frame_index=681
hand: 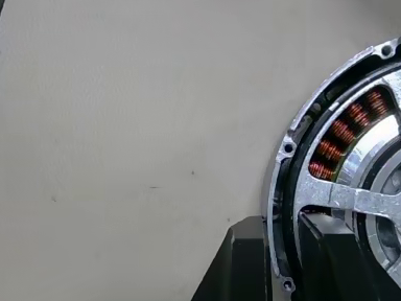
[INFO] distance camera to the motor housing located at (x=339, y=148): 10.8 centimeters.
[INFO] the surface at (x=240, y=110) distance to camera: 12.4 centimeters.
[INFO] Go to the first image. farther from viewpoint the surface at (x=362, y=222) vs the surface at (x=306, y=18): The surface at (x=306, y=18).
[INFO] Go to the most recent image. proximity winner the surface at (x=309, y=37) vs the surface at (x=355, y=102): The surface at (x=355, y=102).
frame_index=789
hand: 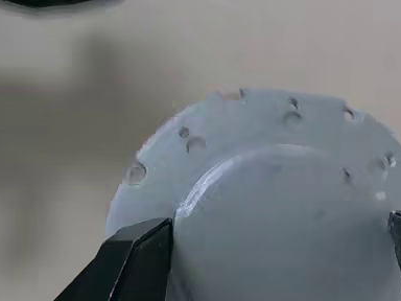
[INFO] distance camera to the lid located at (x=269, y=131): 10.2 centimeters.
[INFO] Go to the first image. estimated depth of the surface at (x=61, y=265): 11.7 centimeters.
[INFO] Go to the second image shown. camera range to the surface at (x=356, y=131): 10.2 centimeters.
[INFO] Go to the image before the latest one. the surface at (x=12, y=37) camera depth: 11.9 centimeters.
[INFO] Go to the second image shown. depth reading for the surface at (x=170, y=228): 9.6 centimeters.
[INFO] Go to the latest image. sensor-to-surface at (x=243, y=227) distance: 9.6 centimeters.
